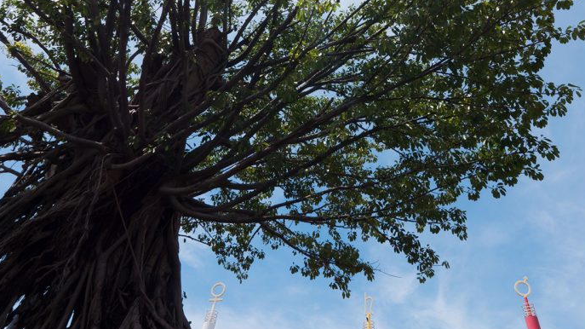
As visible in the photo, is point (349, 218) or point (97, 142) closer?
point (97, 142)

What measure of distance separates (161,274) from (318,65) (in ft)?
10.8

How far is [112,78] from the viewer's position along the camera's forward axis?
515 centimetres

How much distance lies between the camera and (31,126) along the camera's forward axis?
6.04 metres

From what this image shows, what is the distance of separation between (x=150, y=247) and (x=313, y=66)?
10.3ft

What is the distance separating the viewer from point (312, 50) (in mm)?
5142

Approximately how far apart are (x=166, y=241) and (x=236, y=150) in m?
1.48

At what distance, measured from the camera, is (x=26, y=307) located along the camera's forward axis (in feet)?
18.3

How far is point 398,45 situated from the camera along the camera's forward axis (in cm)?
505

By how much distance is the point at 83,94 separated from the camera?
619 cm

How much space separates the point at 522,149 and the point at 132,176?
16.0 ft

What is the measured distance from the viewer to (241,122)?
6779 millimetres

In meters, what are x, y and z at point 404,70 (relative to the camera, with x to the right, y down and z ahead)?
(1.28, -1.07, 5.20)

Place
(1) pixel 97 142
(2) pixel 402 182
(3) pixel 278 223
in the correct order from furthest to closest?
(3) pixel 278 223 > (2) pixel 402 182 > (1) pixel 97 142

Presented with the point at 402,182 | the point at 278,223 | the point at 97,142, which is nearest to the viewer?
the point at 97,142

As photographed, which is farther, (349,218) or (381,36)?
(349,218)

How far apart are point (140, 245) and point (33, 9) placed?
2.90 meters

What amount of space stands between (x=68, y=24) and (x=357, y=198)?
15.2ft

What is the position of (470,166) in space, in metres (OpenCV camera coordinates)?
(2.35, 0.03, 6.03)

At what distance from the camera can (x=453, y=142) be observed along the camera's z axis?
5.88 metres

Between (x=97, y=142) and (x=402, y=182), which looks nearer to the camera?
(x=97, y=142)

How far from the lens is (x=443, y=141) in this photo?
5922 millimetres

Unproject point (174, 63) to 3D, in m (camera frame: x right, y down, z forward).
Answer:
(-1.67, -1.46, 6.90)
